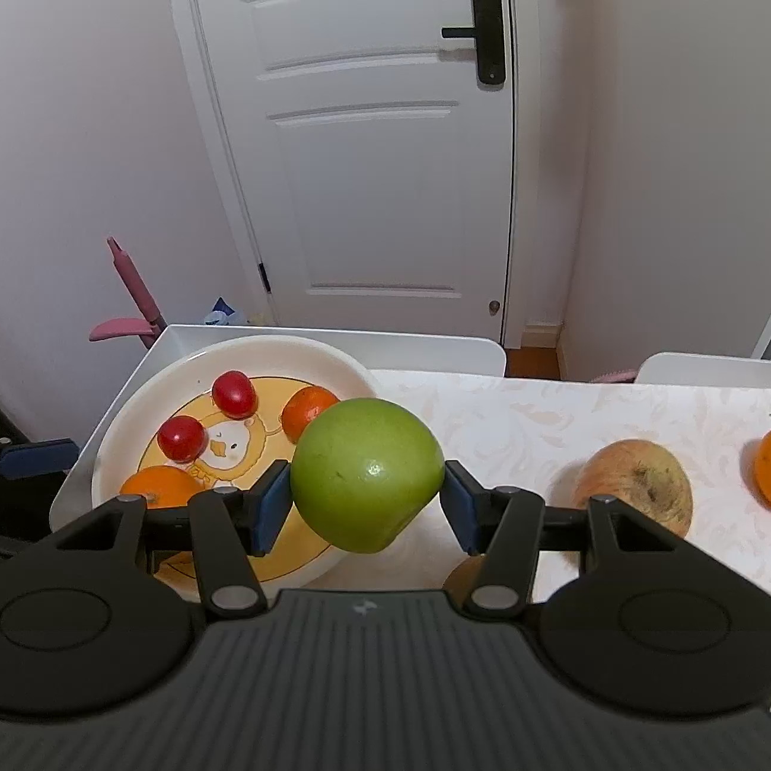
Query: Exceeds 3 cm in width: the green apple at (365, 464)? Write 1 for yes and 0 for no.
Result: 1
